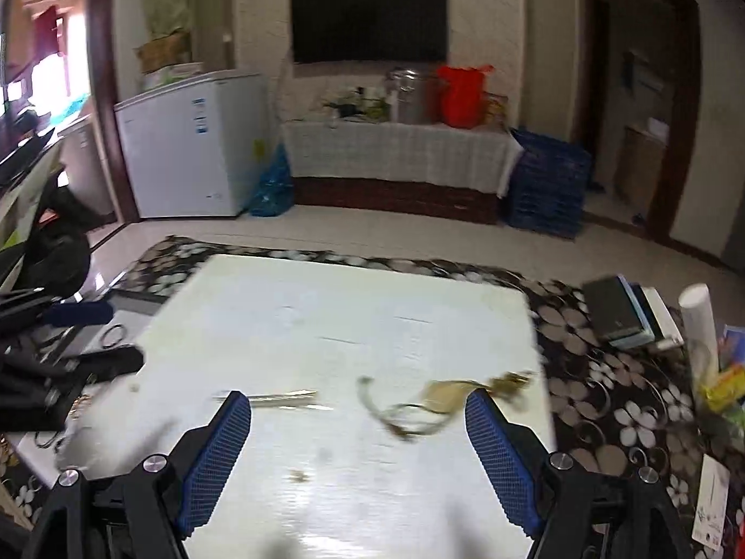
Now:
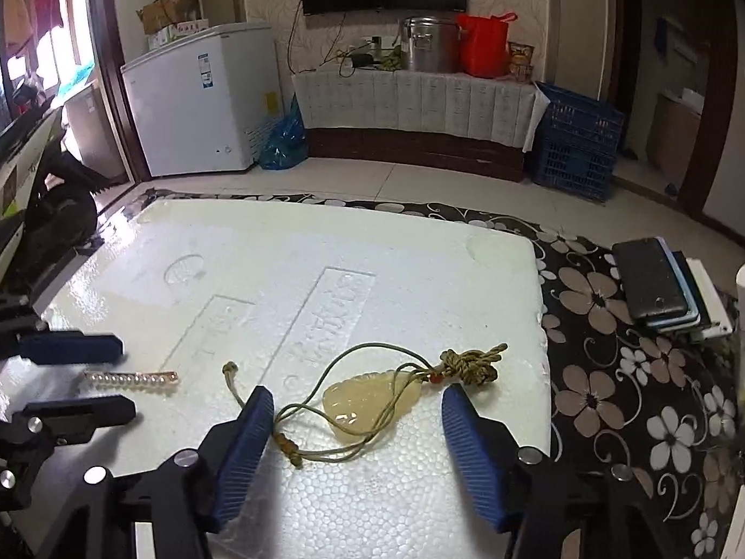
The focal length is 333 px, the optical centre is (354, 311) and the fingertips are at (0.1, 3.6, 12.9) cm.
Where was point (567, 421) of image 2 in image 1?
[554, 417]
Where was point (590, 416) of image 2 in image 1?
[571, 412]
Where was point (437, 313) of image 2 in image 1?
[469, 349]
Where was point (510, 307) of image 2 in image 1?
[514, 341]
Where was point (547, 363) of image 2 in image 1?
[543, 380]
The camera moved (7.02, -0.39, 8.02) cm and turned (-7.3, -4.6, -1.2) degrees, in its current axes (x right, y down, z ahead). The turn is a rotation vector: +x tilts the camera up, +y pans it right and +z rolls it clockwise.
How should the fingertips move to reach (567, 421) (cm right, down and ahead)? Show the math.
In image 1: (554, 417)
Lens distortion: too large to triangulate
Depth: about 19.8 cm
Right of the camera: about 15.6 cm
Down from the camera: about 8.1 cm
Offset = (right, down, depth) - fingertips = (15.6, 8.1, 19.8) - (0.1, 3.6, 12.9) = (15.5, 4.5, 6.9) cm
If I closed now, would that point be between the fingertips? no
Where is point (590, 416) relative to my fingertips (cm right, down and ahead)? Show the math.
In image 1: (571, 412)
Lens distortion: too large to triangulate
Depth: about 19.7 cm
Right of the camera: about 18.0 cm
Down from the camera: about 8.0 cm
Offset = (right, down, depth) - fingertips = (18.0, 8.0, 19.7) - (0.1, 3.6, 12.9) = (17.9, 4.4, 6.8) cm
If I closed now, would that point be between the fingertips? no
